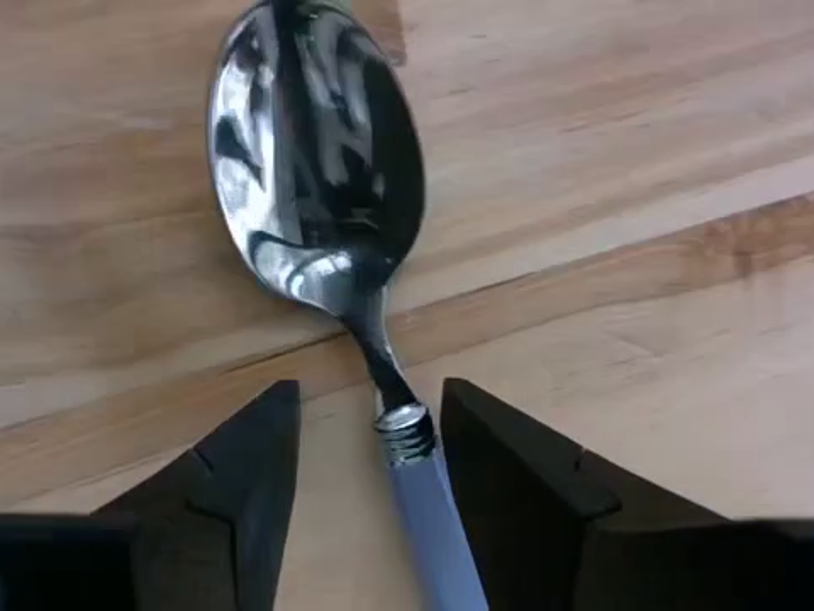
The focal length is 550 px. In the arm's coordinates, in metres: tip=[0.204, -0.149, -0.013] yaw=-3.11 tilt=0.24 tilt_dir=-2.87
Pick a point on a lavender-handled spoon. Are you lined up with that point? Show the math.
Lavender-handled spoon: pixel (321, 162)
Spot straight below the gripper: (378, 405)
Offset right in the picture: about -0.014 m
Offset up in the picture: about 0.047 m
Picture right, in the arm's axes = (cos(yaw), sin(yaw)) = (cos(-3.11), sin(-3.11)) = (-1.000, -0.032)
Picture up, in the arm's axes = (-sin(yaw), cos(yaw)) = (0.032, -1.000)
Move = offset right * picture right + offset up * picture up = -0.014 * (-1.000, -0.032) + 0.047 * (0.032, -1.000) = (0.016, -0.047) m
New position = tip + move = (0.204, -0.149) + (0.016, -0.047) = (0.220, -0.196) m
Distance to move = sqrt(0.016^2 + (-0.047)^2) = 0.050 m
Lined up (within 0.02 m)? 0.050 >= 0.02, so no
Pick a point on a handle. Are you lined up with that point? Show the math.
Handle: pixel (434, 526)
Spot straight below the gripper: (378, 405)
Offset right in the picture: about 0.010 m
Offset up in the picture: about -0.024 m
Picture right, in the arm's axes = (cos(yaw), sin(yaw)) = (cos(-3.11), sin(-3.11)) = (-1.000, -0.032)
Picture up, in the arm's axes = (-sin(yaw), cos(yaw)) = (0.032, -1.000)
Move = offset right * picture right + offset up * picture up = 0.010 * (-1.000, -0.032) + (-0.024) * (0.032, -1.000) = (-0.011, 0.024) m
New position = tip + move = (0.204, -0.149) + (-0.011, 0.024) = (0.193, -0.125) m
Distance to move = sqrt((-0.011)^2 + 0.024^2) = 0.026 m
Lined up (within 0.02 m)? 0.026 >= 0.02, so no
